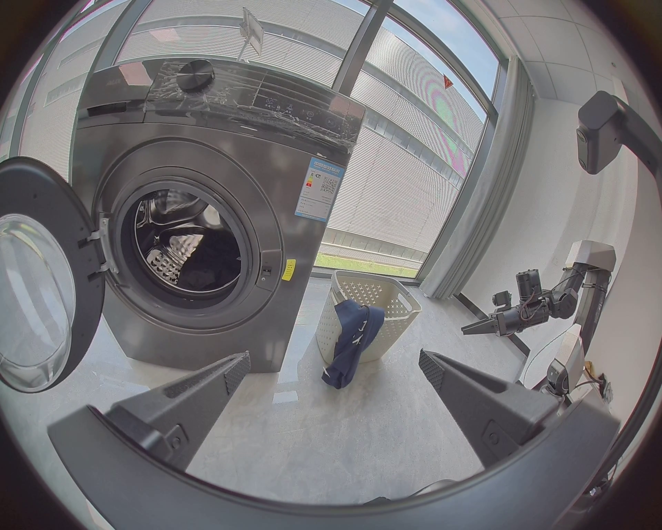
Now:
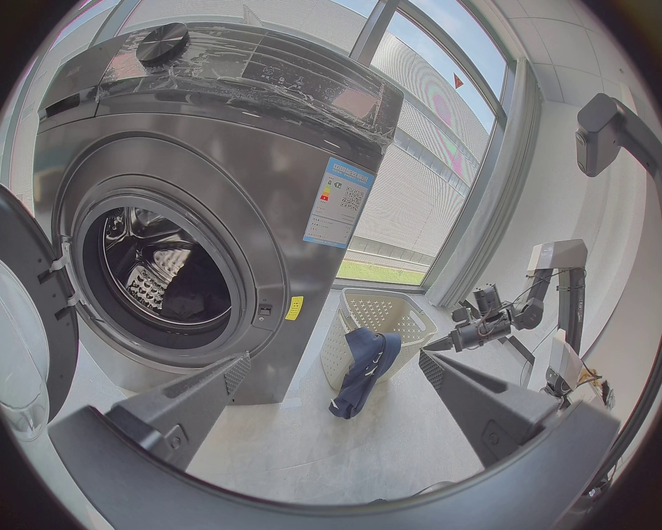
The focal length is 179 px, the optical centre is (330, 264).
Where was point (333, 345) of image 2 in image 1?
[326, 322]
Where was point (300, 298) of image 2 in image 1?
[293, 261]
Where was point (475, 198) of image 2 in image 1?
[467, 194]
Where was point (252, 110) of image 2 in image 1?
[260, 128]
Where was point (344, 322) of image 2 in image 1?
[335, 297]
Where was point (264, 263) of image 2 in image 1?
[267, 232]
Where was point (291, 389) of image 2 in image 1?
[288, 362]
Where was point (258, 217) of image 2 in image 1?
[263, 198]
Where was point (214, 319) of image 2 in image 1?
[224, 286]
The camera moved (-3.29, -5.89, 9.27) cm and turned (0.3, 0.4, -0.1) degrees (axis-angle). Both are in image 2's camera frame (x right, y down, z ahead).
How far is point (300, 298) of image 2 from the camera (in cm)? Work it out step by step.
Same point in image 1: (293, 261)
Lens distortion: small
Without the rotation = (293, 261) rotated by (-0.3, -0.4, 0.1) degrees = (292, 262)
Shift in y = 262 - 298 = -36 px
Pixels from centre = 262 - 264 = -2 px
Depth = (focal length × move down - pixels from centre × move ahead) / shift = (179 × (-5.89) - (-2) × 9.27) / (-36) = (-1054.31 - (-18.54)) / (-36) = -1035.77 / (-36) = 28.8 cm
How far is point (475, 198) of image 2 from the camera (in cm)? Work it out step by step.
Same point in image 1: (467, 194)
Lens distortion: too large to triangulate
Estimated depth ≈ 130.4 cm
